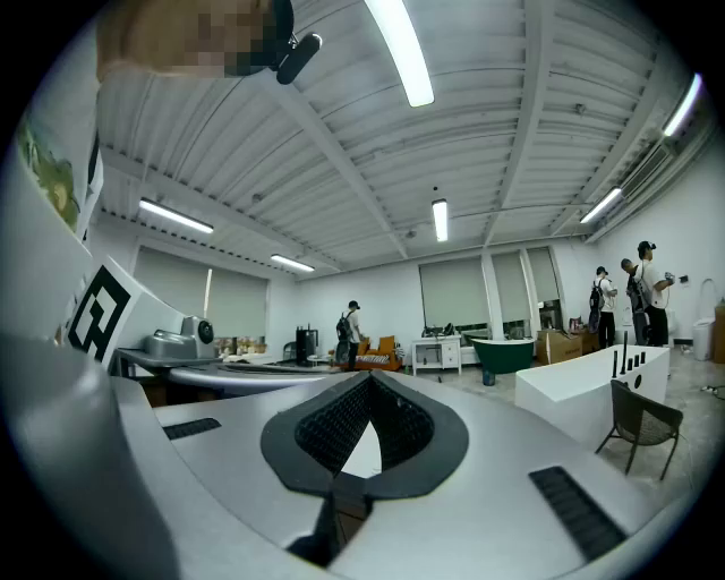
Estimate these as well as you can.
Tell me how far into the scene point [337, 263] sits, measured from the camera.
178.8 in
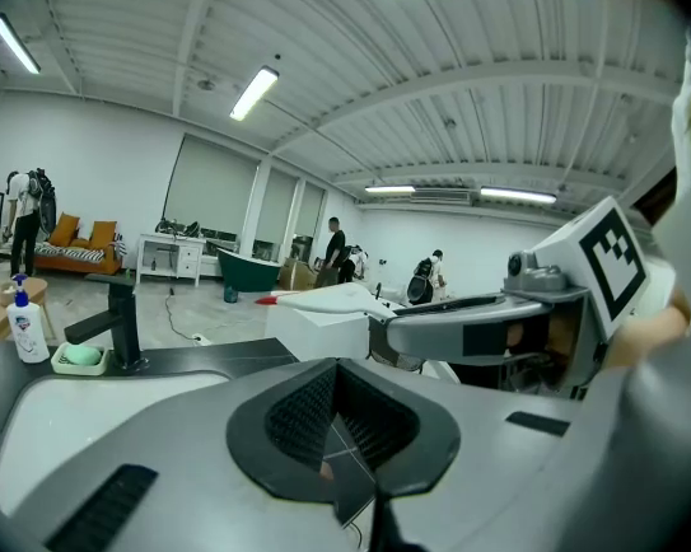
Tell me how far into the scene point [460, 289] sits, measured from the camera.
150.6 in
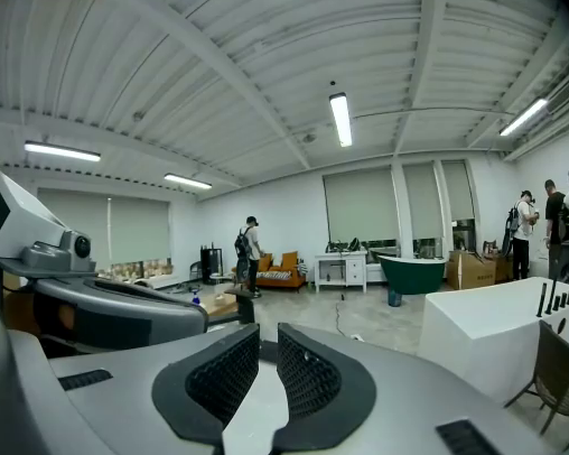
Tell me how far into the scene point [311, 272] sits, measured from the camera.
150.6 in
